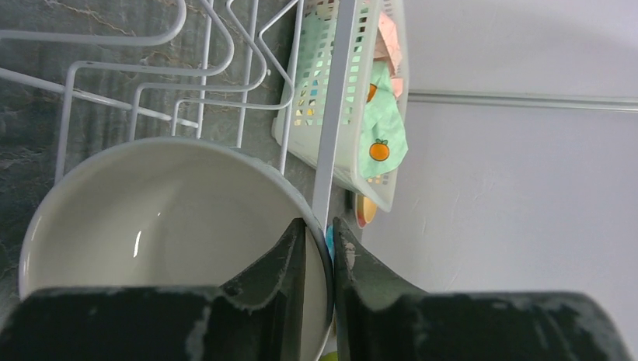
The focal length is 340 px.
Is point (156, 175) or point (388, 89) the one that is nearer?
point (156, 175)

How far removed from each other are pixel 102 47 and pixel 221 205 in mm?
109

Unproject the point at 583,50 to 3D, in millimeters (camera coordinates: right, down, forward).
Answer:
(472, -232, 586)

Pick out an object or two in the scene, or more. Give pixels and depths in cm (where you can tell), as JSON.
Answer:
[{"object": "white bowl", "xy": [167, 217], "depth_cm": 15.8}, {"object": "white latticed basket", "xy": [377, 86]}]

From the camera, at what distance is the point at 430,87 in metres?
0.901

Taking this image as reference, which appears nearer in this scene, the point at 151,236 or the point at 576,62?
the point at 151,236

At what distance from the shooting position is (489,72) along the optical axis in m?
0.742

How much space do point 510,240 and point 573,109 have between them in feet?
1.200

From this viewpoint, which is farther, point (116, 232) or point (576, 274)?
point (576, 274)

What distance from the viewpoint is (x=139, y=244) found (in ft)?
0.513

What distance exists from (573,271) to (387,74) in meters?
0.705

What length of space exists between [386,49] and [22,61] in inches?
16.74

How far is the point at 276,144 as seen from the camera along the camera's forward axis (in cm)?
37.7

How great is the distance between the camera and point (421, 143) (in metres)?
0.943

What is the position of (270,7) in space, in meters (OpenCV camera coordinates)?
(-0.048, -0.172, 0.332)

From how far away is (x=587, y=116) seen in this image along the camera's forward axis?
820 millimetres

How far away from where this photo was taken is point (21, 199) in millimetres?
150

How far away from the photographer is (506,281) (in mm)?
862
